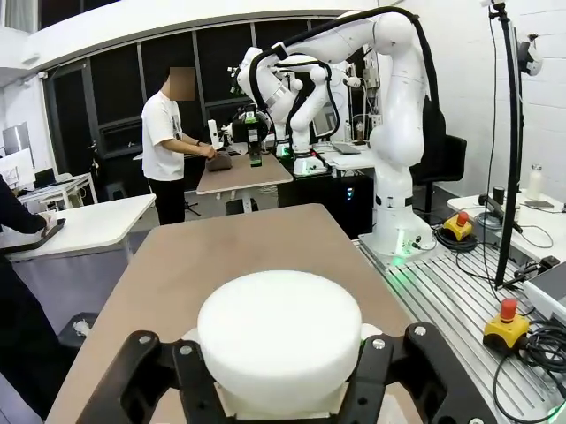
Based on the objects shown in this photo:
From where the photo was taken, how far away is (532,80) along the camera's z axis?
185.2cm

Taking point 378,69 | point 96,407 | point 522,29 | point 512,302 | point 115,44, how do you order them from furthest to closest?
point 378,69 → point 115,44 → point 522,29 → point 512,302 → point 96,407

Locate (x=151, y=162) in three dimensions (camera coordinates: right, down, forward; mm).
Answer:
(-932, -395, 2152)

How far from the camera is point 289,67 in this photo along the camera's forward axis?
1.80m

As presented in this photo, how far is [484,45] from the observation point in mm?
2282

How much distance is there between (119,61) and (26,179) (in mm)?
2195

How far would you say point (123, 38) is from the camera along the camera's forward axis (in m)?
3.63

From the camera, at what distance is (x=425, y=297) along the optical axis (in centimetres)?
74.4

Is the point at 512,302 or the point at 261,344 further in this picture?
the point at 512,302

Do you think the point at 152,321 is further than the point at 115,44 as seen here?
No

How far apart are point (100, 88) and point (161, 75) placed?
3.249 ft

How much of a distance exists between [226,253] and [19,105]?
5274 millimetres

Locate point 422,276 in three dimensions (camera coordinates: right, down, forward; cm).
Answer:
(39.9, 16.5, 83.4)

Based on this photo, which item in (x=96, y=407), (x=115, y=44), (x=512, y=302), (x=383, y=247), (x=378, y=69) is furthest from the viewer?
(x=378, y=69)

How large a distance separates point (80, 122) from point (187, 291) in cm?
481.1

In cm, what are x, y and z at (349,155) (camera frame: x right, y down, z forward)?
(49.5, -44.6, 223.8)

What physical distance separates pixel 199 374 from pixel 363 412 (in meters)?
0.05

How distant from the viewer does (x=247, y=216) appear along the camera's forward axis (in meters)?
1.05

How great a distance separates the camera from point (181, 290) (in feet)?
2.15

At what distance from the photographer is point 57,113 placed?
13.045 feet

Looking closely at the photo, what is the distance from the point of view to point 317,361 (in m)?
0.08

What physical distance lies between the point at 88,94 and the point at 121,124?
76.0cm

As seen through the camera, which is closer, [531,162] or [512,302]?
[512,302]
